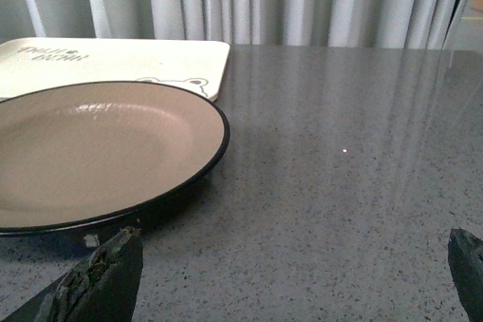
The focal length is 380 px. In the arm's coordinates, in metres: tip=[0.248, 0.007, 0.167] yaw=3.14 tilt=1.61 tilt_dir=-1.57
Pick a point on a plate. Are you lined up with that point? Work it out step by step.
Plate: pixel (73, 157)
Spot straight below the gripper: below the picture
Offset right in the picture ≈ -0.163 m
Offset up in the picture ≈ 0.200 m
Picture right, in the arm's axes = (cos(yaw), sin(yaw)) = (cos(3.14), sin(3.14)) = (-1.000, 0.002)
Picture up, in the arm's axes = (-sin(yaw), cos(yaw)) = (-0.002, -1.000)
Move = offset right · picture right + offset up · picture up = -0.163 · (-1.000, 0.002) + 0.200 · (-0.002, -1.000) = (0.163, -0.200) m
New position = tip + move = (0.248, 0.007) + (0.163, -0.200) = (0.411, -0.193) m
Distance to move = √(0.163² + (-0.200)²) = 0.258 m
Lined up (within 0.02 m)? 0.258 ≥ 0.02, so no
